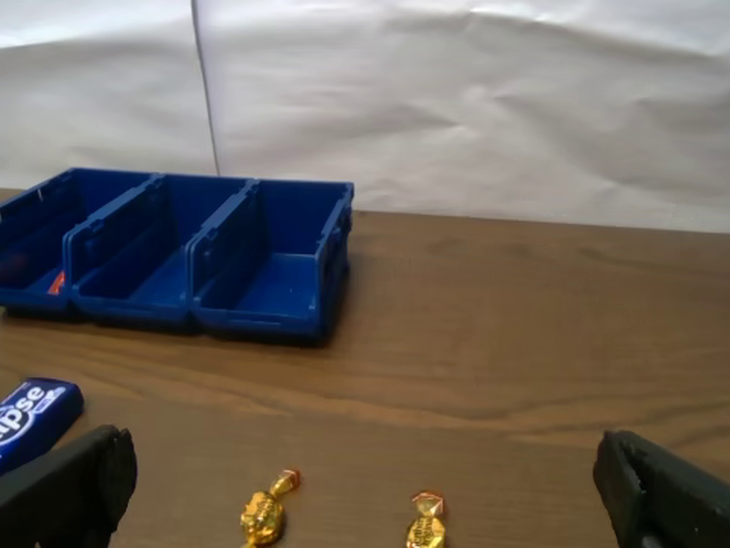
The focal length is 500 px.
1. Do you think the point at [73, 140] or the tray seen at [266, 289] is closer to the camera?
the tray seen at [266, 289]
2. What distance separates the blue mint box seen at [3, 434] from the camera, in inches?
11.2 in
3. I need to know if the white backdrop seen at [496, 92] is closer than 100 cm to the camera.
yes
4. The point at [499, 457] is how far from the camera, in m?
0.303 m
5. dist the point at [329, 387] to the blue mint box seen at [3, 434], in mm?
195 mm
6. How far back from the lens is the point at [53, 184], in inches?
18.7 in
